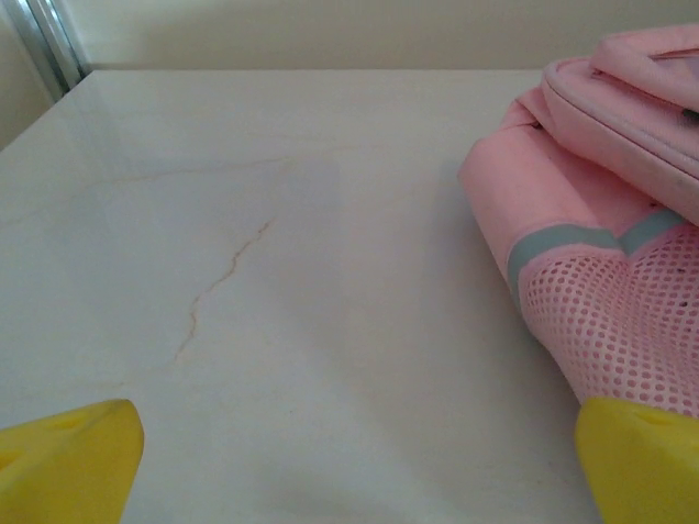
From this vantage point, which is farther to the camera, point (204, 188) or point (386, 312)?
point (204, 188)

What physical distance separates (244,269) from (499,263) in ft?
0.40

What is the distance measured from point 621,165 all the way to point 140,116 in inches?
12.93

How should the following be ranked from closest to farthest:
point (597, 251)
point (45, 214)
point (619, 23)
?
1. point (597, 251)
2. point (45, 214)
3. point (619, 23)

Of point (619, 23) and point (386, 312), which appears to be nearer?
point (386, 312)

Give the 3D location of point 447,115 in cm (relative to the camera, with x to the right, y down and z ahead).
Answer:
(7.6, -11.3, 33.3)

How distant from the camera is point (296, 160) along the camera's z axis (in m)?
0.29

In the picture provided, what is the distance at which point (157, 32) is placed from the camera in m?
0.41

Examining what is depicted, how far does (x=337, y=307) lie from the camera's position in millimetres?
201

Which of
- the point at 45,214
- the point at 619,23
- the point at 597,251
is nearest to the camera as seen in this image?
the point at 597,251

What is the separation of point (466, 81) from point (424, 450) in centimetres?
32.7

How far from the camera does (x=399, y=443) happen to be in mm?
156

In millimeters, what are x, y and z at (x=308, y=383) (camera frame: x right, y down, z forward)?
(-16, 49, 173)

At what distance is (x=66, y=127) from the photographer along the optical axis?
32.5 centimetres

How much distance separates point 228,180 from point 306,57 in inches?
8.50

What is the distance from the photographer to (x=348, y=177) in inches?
10.82

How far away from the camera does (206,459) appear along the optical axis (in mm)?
153

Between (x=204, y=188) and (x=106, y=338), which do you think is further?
(x=204, y=188)

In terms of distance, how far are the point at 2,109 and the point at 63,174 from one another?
0.13m

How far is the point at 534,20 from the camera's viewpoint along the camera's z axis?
0.40 metres

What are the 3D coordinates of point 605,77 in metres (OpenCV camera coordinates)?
(0.114, -0.082, 0.190)

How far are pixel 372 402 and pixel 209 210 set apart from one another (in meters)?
0.15

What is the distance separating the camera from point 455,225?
24.0 centimetres
